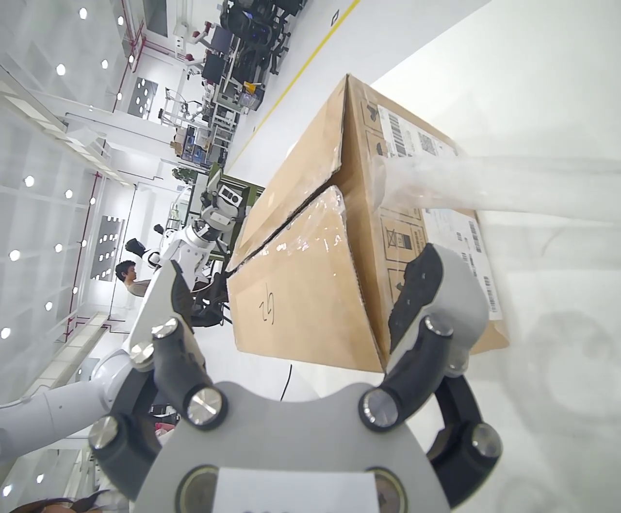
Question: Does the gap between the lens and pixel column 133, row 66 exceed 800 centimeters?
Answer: Nope

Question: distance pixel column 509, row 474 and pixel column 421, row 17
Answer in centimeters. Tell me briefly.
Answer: distance from pixel column 509, row 474 to pixel column 421, row 17 is roughly 197.3 centimeters

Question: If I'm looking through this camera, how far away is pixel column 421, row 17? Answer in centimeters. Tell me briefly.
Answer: In this image, the depth of pixel column 421, row 17 is roughly 124.5 centimeters.

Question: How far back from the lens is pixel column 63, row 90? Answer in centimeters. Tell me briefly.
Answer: The distance between the lens and pixel column 63, row 90 is 388.4 centimeters.

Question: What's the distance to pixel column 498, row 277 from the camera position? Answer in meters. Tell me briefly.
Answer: The estimated depth of pixel column 498, row 277 from the camera is 0.213 meters.

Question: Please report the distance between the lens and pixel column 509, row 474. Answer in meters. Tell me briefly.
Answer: The estimated depth of pixel column 509, row 474 from the camera is 0.175 meters.

